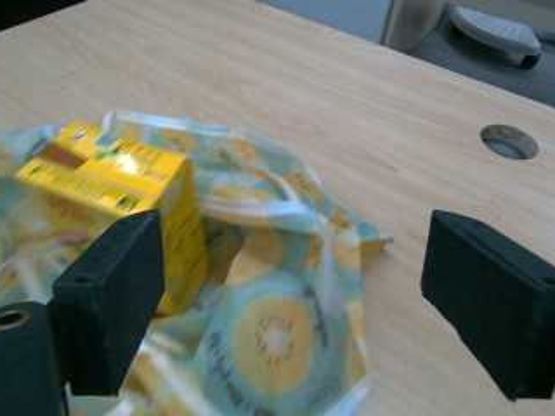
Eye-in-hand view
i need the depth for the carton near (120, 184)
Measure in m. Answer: 0.150 metres, roughly.
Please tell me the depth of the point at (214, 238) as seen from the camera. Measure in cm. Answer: The depth is 24.6 centimetres.
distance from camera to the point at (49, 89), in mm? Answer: 374 millimetres from the camera.
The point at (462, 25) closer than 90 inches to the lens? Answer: yes
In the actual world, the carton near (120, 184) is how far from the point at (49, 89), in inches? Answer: 11.9 inches or so.
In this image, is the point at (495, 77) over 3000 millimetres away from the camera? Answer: no
